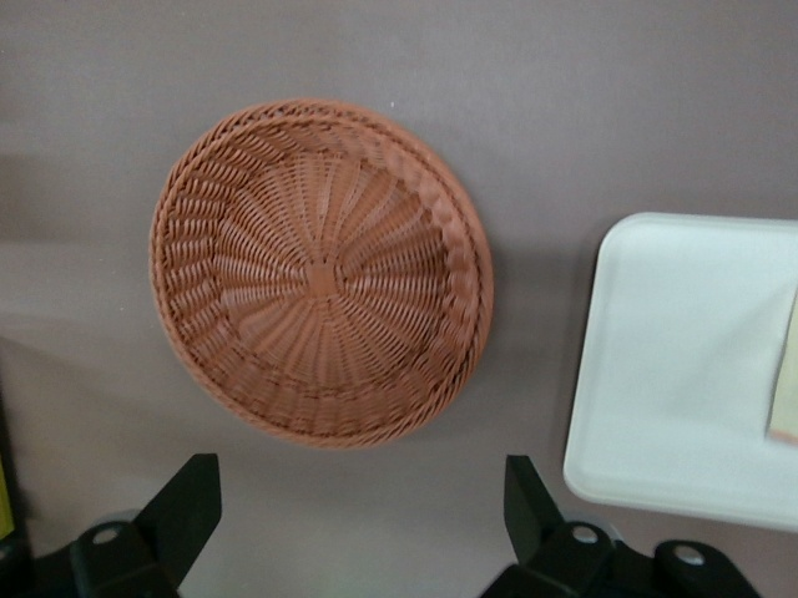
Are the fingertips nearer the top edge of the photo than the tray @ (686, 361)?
no

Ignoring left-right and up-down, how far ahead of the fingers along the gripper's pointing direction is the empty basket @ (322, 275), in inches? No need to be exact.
11

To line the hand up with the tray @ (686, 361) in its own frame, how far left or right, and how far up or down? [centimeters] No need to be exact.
right: 26, then down: 4

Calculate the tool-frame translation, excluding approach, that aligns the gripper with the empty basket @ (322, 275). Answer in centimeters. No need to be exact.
left: 6, then up: 3

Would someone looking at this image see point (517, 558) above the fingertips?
no

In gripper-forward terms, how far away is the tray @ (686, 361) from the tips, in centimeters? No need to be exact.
24

